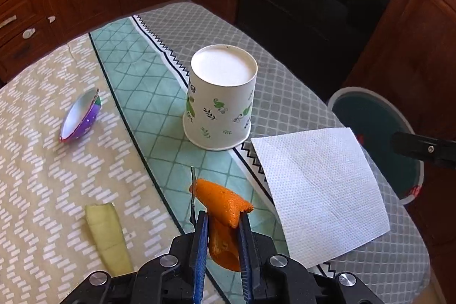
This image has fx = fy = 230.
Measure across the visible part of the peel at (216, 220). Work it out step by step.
True size: about 3.9 cm
Edge pixels: (209, 255), (224, 186)
Apparent size = sqrt((224 - 209)^2 + (255 - 186)^2) = 71 px
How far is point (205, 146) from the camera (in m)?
0.22
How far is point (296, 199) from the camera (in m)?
0.20
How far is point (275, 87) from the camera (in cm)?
26.1
